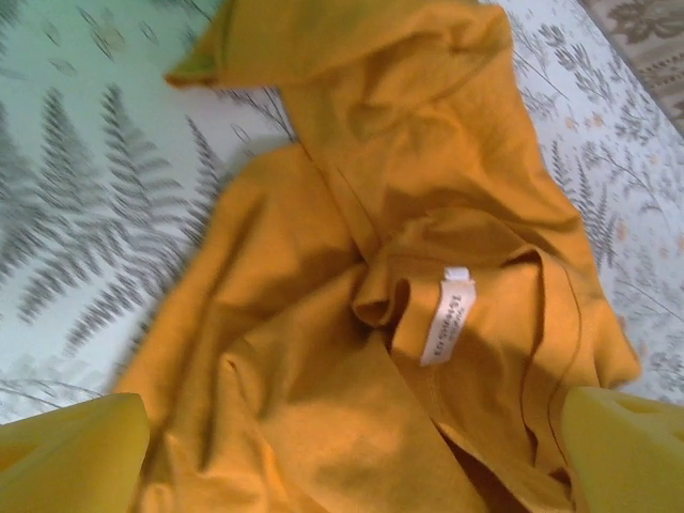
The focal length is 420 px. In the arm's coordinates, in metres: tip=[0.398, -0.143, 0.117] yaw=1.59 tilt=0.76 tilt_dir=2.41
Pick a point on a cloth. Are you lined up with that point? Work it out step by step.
Cloth: pixel (281, 379)
Spot straight below the gripper: (250, 365)
Offset right in the picture ≈ 0.009 m
Offset up in the picture ≈ -0.005 m
Picture right, in the arm's axes = (cos(yaw), sin(yaw)) = (cos(1.59), sin(1.59)) = (-0.019, 1.000)
Picture up, in the arm's axes = (-sin(yaw), cos(yaw)) = (-1.000, -0.019)
Move = offset right × picture right + offset up × picture up = 0.009 × (-0.019, 1.000) + (-0.005) × (-1.000, -0.019) = (0.005, 0.009) m
New position = tip + move = (0.398, -0.143) + (0.005, 0.009) = (0.403, -0.134) m
Length of the move = √(0.005² + 0.009²) = 0.010 m
Lined up (within 0.02 m)? 0.010 < 0.02, so yes
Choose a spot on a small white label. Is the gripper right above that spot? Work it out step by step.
Small white label: pixel (460, 294)
Spot straight below the gripper: (250, 365)
Offset right in the picture ≈ 0.072 m
Offset up in the picture ≈ 0.025 m
Picture right, in the arm's axes = (cos(yaw), sin(yaw)) = (cos(1.59), sin(1.59)) = (-0.019, 1.000)
Picture up, in the arm's axes = (-sin(yaw), cos(yaw)) = (-1.000, -0.019)
Move = offset right × picture right + offset up × picture up = 0.072 × (-0.019, 1.000) + 0.025 × (-1.000, -0.019) = (-0.026, 0.072) m
New position = tip + move = (0.398, -0.143) + (-0.026, 0.072) = (0.372, -0.071) m
Length of the move = √((-0.026)² + 0.072²) = 0.077 m
Lined up (within 0.02 m)? 0.077 ≥ 0.02, so no
